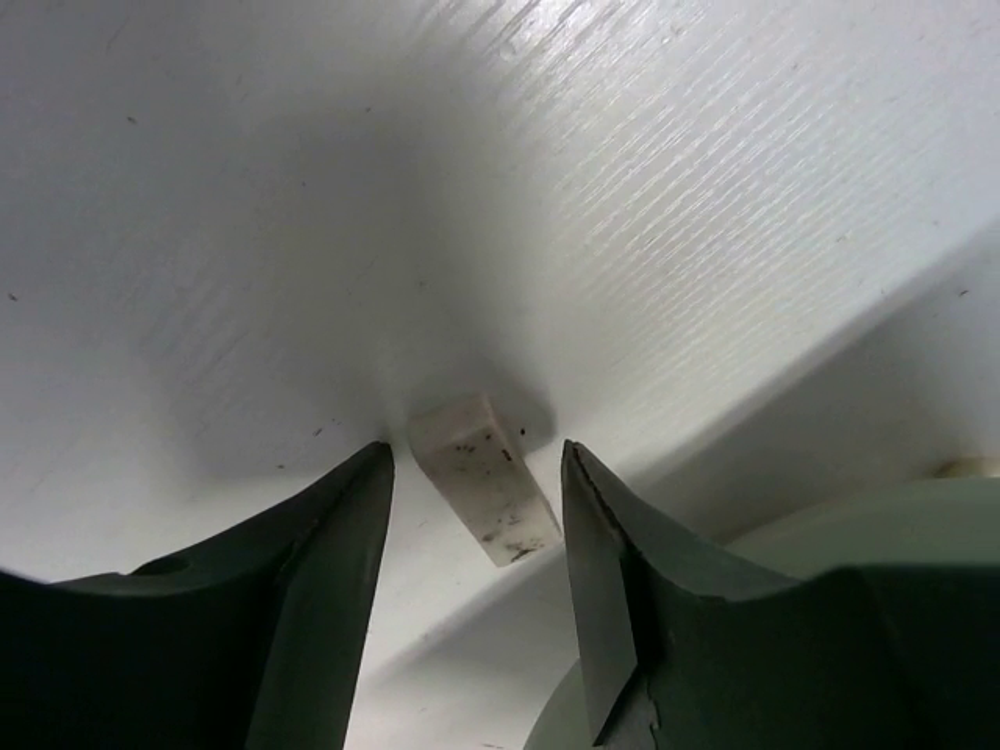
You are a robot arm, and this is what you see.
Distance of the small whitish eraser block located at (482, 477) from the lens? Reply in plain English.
The estimated depth of the small whitish eraser block located at (482, 477) from the camera is 14.6 centimetres.
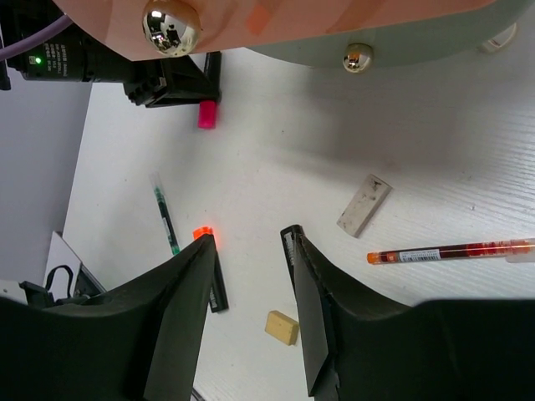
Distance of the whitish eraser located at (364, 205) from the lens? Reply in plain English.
The estimated depth of the whitish eraser located at (364, 205) from the camera is 28.1 centimetres.
